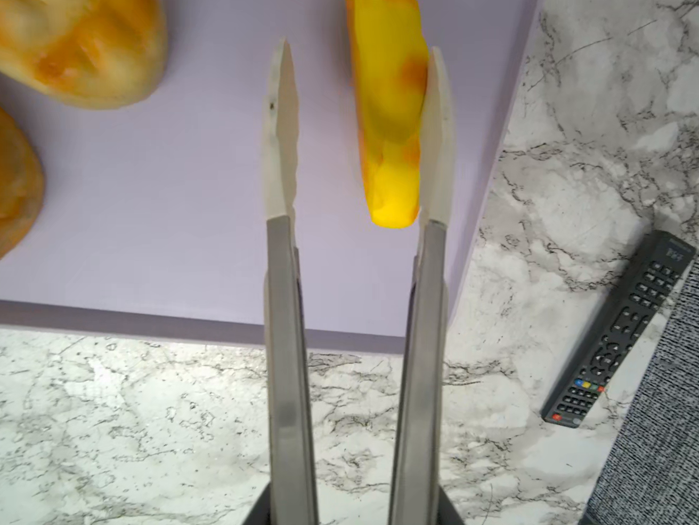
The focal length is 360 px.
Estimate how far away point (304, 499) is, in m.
0.073
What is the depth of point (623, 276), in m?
0.306
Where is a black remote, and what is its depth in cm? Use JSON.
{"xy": [658, 264], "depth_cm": 28.0}
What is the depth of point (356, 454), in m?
0.293
